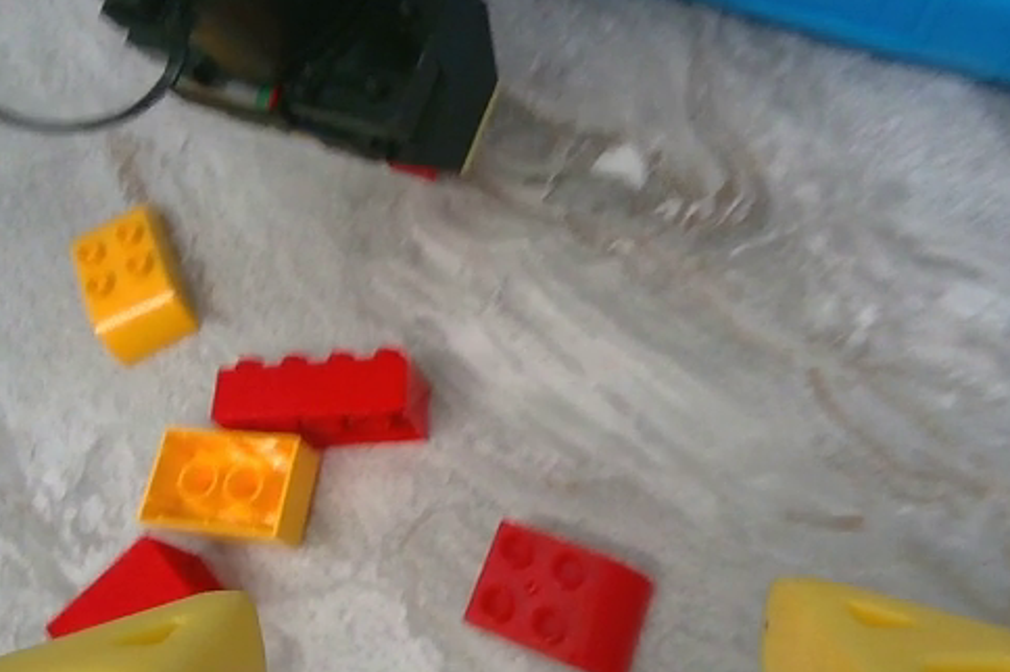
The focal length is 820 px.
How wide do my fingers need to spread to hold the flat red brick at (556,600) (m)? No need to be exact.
0.03 m
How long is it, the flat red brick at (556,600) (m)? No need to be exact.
0.05 m
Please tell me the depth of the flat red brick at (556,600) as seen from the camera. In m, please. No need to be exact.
0.23 m
